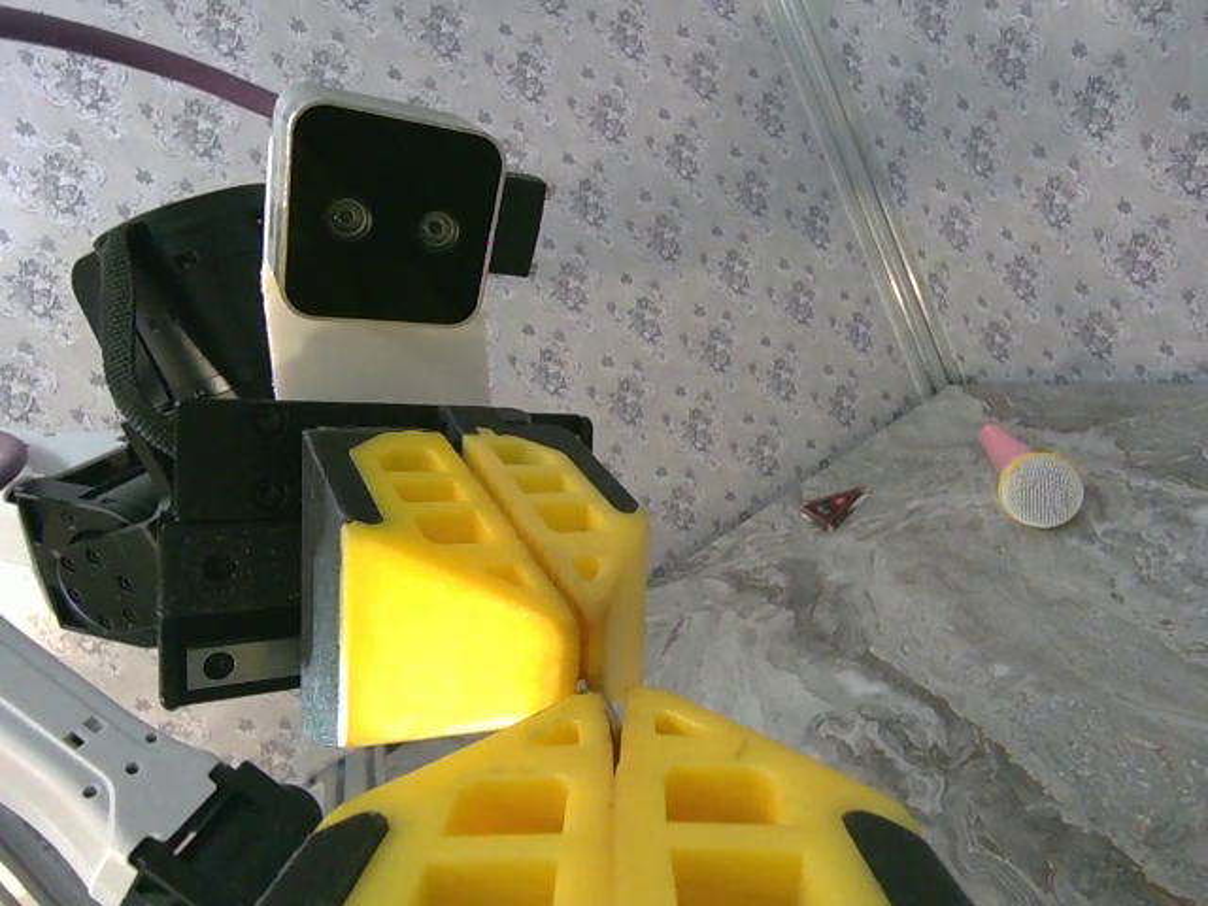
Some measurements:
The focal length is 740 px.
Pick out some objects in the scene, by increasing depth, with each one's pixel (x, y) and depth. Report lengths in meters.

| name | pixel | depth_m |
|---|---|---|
| pink toy microphone | [1037, 489] | 0.493 |
| dark red triangular object | [827, 512] | 0.661 |

